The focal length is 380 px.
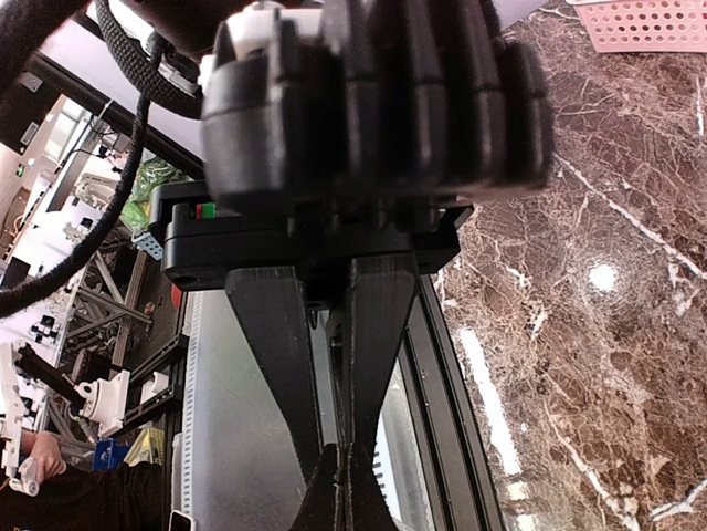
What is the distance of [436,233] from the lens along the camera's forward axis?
12.6 centimetres

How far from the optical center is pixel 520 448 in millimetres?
250

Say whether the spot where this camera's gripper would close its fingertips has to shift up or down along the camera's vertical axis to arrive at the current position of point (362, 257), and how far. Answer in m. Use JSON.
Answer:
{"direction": "up", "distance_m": 0.054}

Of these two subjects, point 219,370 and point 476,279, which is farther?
point 219,370

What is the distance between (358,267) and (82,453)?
3505 millimetres

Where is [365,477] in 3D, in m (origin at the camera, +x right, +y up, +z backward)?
(0.005, -0.046, -0.074)

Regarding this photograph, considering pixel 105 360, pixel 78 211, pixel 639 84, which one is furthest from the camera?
pixel 78 211

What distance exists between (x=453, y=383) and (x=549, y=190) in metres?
0.208

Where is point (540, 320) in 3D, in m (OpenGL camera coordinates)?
(0.167, -0.046, -0.288)

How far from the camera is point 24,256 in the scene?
8.759 feet

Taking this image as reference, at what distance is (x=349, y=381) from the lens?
0.101m

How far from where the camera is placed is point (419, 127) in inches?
1.05

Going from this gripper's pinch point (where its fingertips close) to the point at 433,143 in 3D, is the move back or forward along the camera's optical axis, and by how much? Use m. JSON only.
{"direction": "back", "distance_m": 0.066}

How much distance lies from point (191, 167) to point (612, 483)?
0.743 metres

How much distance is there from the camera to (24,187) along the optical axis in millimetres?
2846

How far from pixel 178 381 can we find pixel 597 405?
686mm

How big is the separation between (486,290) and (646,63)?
13.09 inches

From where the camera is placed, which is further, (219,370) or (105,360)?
(105,360)

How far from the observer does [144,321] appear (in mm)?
3158

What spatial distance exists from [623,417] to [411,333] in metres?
0.218

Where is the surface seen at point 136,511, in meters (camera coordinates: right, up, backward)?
(-0.487, -0.577, -0.669)

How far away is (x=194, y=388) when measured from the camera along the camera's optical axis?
2.001ft

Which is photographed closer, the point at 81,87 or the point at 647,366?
the point at 647,366

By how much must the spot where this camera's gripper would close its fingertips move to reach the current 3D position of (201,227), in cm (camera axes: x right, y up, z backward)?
(-3.9, 6.2, -0.4)

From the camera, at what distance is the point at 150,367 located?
735mm

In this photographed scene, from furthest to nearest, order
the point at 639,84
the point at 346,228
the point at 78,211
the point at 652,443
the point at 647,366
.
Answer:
the point at 78,211, the point at 639,84, the point at 647,366, the point at 652,443, the point at 346,228

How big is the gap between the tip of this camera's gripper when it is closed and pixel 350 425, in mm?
11
